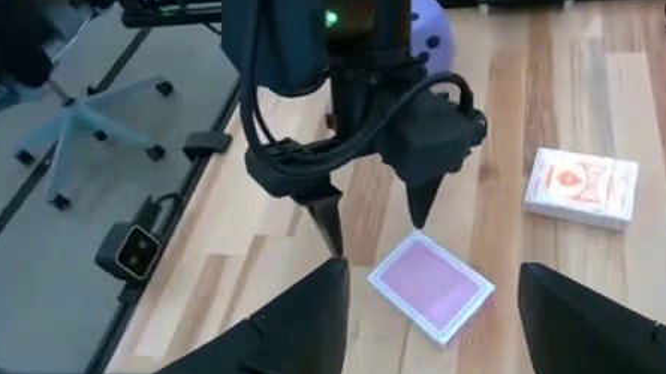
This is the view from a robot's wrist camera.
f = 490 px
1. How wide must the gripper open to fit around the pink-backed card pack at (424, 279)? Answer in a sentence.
It's about 9.0 cm across.
